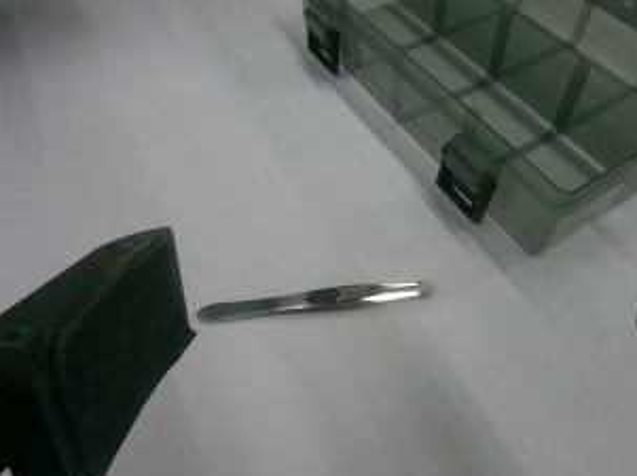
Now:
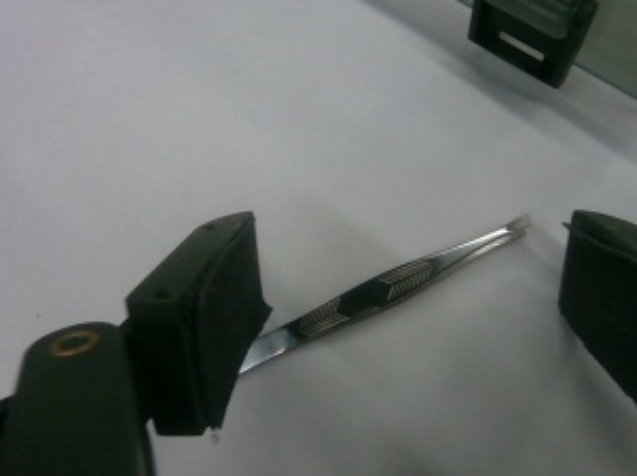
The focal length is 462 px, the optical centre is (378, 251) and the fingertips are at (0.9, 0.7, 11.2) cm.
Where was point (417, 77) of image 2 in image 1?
[401, 195]
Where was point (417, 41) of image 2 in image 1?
[409, 177]
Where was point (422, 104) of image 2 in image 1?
[398, 209]
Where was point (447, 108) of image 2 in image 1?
[411, 216]
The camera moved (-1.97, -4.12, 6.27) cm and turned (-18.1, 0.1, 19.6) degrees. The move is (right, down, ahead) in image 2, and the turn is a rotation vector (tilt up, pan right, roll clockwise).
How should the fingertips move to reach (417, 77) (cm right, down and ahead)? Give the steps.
Same point in image 1: (401, 195)
Lens distortion: small
Corrected for the turn = (401, 195) rotated by (18.1, -0.1, -19.6) degrees = (354, 34)
Parallax in x = 354 - 417 = -63 px
Pixels from centre = 354 - 378 = -24 px
Depth = (focal length · move right - pixels from centre · move ahead) / parallax = (462 · (-1.97) - (-24) · 6.27) / (-63) = (-910.14 - (-150.48)) / (-63) = -759.66 / (-63) = 12.1 cm
Right of the camera = (x - centre x) · depth / focal length = (417 - 378) · 12.1 / 462 = 1.0 cm
Down from the camera = (y - centre y) · depth / focal length = (77 - 251) · 12.1 / 462 = -4.6 cm
Offset = (right, down, depth) - fingertips = (1.0, -4.6, 12.1) - (0.9, 0.7, 11.2) = (0.1, -5.3, 0.9) cm
Would closing now pinch that exact spot? no
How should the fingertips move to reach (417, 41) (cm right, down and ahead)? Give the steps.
Same point in image 1: (409, 177)
Lens distortion: small
Corrected for the turn = (409, 177) rotated by (18.1, -0.1, -19.6) degrees = (355, 10)
Parallax in x = 355 - 417 = -62 px
Pixels from centre = 355 - 378 = -23 px
Depth = (focal length · move right - pixels from centre · move ahead) / parallax = (462 · (-1.97) - (-23) · 6.27) / (-62) = (-910.14 - (-144.21)) / (-62) = -765.93 / (-62) = 12.4 cm
Right of the camera = (x - centre x) · depth / focal length = (417 - 378) · 12.4 / 462 = 1.0 cm
Down from the camera = (y - centre y) · depth / focal length = (41 - 251) · 12.4 / 462 = -5.6 cm
Offset = (right, down, depth) - fingertips = (1.0, -5.6, 12.4) - (0.9, 0.7, 11.2) = (0.1, -6.3, 1.2) cm
Would closing now pinch that exact spot? no
